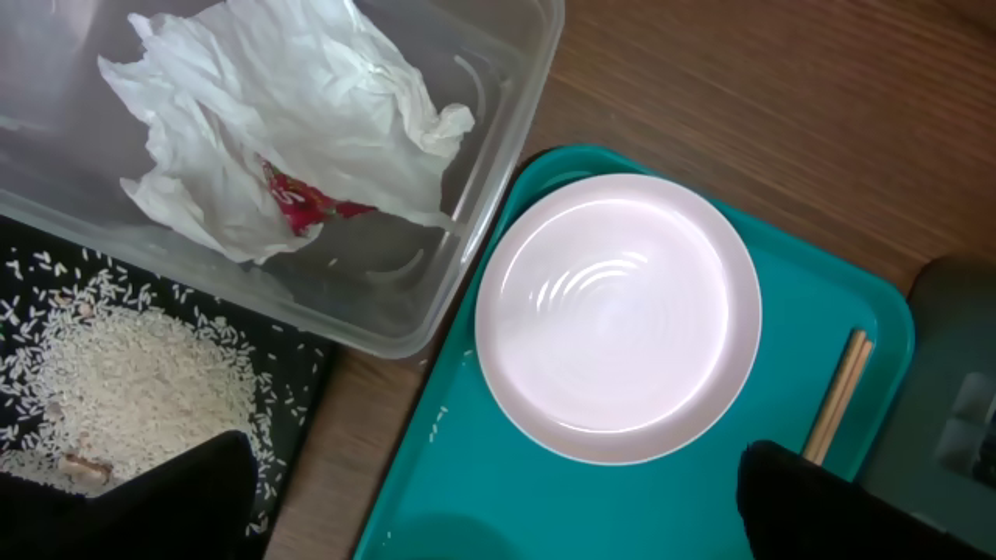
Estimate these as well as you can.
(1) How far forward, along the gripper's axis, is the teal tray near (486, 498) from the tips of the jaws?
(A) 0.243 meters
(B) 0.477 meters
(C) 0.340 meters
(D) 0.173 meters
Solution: (D)
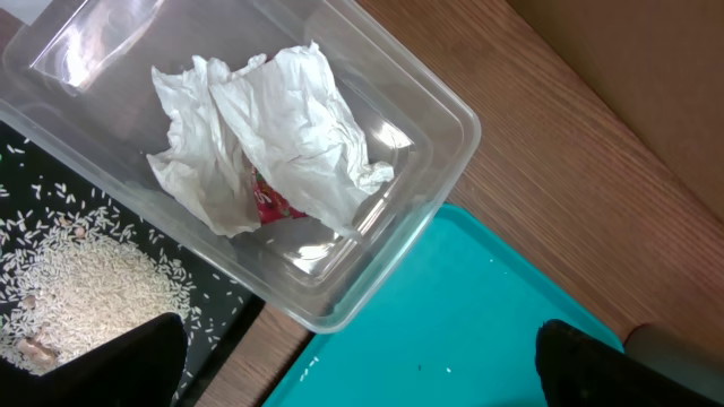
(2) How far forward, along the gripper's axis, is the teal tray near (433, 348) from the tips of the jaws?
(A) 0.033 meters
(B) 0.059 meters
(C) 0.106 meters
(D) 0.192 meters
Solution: (D)
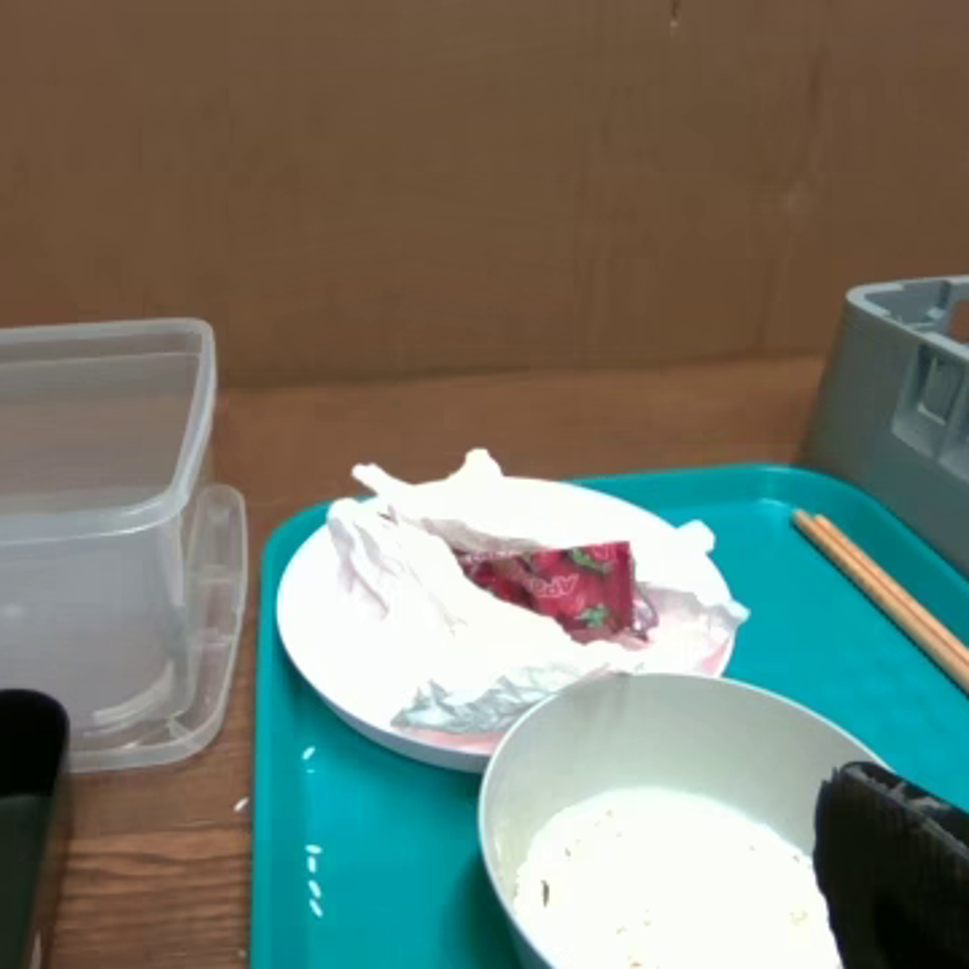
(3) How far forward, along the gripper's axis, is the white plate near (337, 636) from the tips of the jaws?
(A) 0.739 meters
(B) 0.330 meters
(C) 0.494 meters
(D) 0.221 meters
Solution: (D)
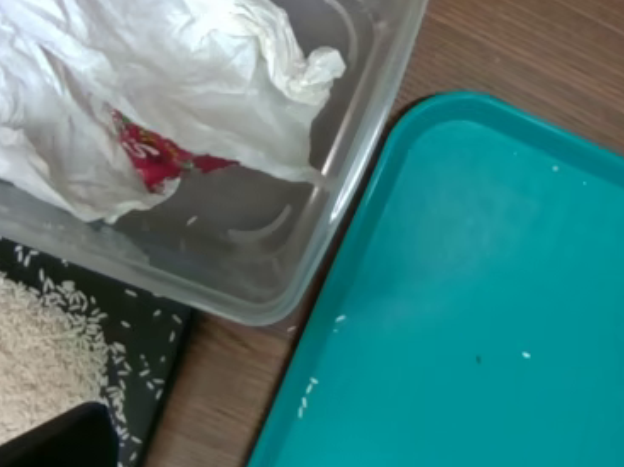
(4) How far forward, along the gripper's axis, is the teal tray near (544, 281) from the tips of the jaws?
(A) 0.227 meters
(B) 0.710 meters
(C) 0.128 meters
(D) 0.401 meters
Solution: (A)
